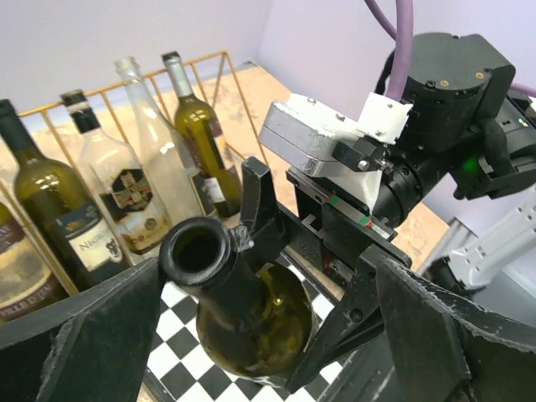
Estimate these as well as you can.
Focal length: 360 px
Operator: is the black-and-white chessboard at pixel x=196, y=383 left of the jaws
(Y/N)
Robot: Y.
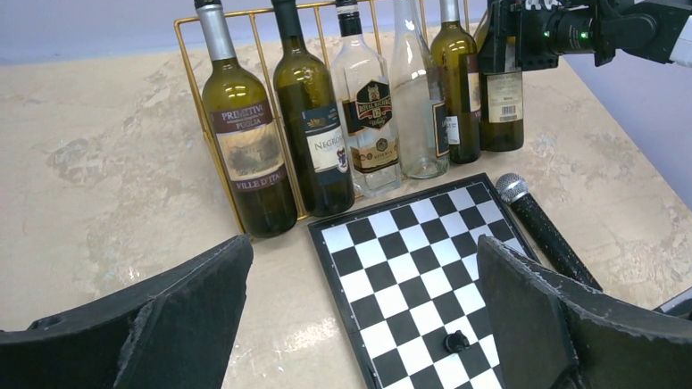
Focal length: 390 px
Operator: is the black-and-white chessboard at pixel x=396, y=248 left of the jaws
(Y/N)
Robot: N.
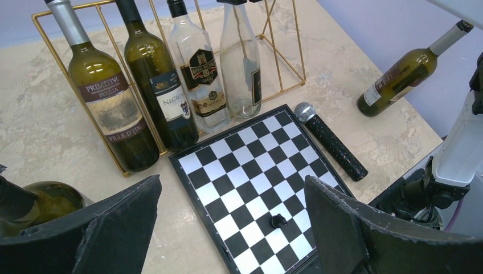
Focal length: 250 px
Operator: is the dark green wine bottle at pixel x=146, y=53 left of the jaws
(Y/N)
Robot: Y.
